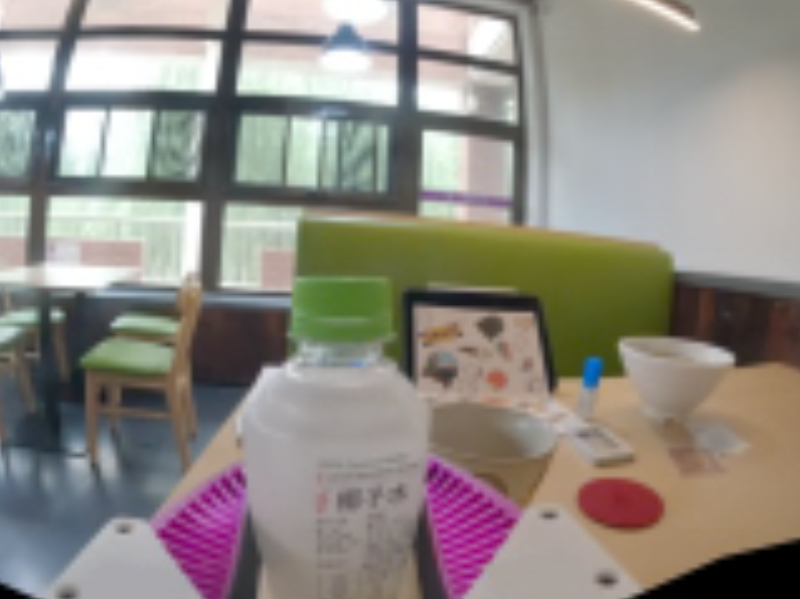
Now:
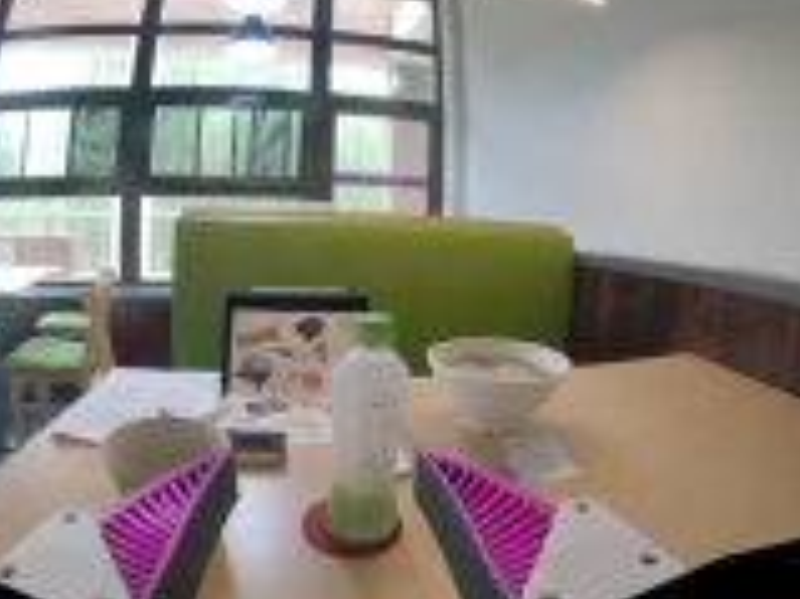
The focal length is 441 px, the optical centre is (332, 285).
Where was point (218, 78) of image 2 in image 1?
[302, 88]
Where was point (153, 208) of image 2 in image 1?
[235, 217]
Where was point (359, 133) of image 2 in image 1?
[442, 151]
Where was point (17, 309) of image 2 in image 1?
[89, 309]
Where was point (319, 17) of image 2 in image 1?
[405, 32]
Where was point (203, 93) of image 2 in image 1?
[289, 102]
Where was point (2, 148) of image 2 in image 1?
[76, 146]
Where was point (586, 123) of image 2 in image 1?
[674, 145]
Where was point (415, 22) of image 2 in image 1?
[492, 42]
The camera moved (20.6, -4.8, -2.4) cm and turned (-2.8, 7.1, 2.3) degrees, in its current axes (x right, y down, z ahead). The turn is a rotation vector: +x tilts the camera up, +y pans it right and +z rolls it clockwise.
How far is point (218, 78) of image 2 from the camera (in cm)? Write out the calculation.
Match in image 1: (302, 88)
Lens distortion: too large to triangulate
Depth ~ 290.6 cm
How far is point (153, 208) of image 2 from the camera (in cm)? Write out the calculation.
Match in image 1: (235, 217)
Lens distortion: too large to triangulate
Depth ~ 295.1 cm
